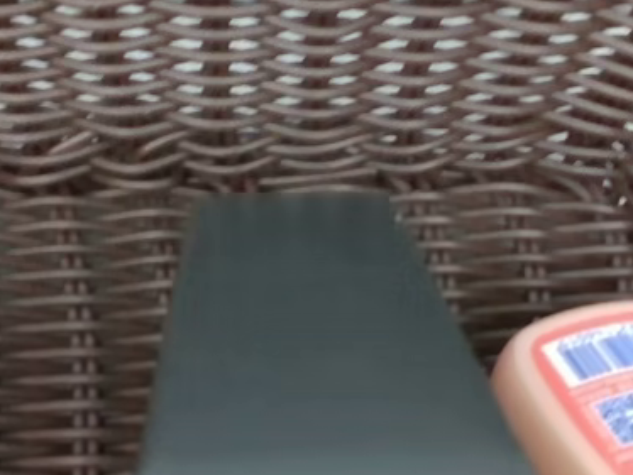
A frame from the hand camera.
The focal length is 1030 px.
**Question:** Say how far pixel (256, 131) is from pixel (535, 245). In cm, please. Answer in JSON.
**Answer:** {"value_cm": 7.4}

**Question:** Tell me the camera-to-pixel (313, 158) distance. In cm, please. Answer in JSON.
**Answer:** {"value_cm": 25.3}

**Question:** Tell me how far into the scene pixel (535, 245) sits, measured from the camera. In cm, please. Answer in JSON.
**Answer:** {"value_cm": 25.4}

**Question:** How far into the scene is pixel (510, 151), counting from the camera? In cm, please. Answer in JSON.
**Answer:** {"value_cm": 26.0}

